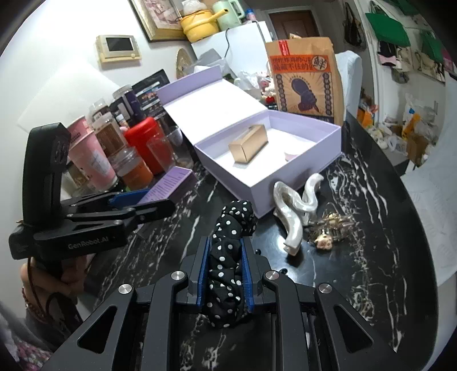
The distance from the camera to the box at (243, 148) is 34 cm.
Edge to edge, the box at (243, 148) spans 5 cm.
